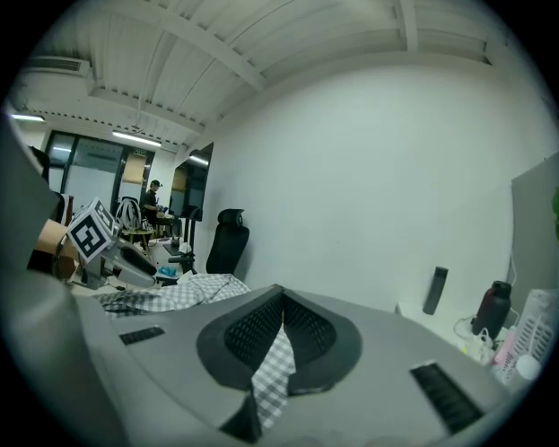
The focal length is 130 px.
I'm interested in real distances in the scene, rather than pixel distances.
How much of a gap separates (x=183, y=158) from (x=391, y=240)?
15.150 feet

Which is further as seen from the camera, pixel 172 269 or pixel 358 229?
pixel 172 269

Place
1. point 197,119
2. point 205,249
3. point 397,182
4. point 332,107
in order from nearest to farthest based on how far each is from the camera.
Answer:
point 397,182 → point 332,107 → point 205,249 → point 197,119

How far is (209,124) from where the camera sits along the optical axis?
2.241 meters

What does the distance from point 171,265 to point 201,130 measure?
8.923ft

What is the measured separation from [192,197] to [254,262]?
84.6 cm

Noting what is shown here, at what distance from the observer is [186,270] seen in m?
1.129

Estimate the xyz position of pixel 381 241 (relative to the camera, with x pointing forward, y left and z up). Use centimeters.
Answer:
(59.4, -52.9, -9.0)

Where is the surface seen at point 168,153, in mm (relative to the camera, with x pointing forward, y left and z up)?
(2985, 3224, 2047)

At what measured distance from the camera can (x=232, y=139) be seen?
1539 millimetres

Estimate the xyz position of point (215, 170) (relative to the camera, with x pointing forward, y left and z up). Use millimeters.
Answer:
(1717, 894, 751)

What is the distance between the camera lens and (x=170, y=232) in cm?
260.8

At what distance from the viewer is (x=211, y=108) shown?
1773 millimetres

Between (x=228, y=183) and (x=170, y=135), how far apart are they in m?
2.974

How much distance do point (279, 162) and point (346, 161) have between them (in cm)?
52.7

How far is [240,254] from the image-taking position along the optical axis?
968 mm

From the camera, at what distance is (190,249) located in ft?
4.432

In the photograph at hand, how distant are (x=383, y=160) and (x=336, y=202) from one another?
369 millimetres

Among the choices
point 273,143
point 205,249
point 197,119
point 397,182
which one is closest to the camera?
point 397,182

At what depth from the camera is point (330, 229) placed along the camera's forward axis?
2.524ft

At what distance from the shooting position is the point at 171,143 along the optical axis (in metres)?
2.891

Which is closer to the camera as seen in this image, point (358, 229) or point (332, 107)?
point (358, 229)

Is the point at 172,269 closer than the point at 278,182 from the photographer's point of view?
No
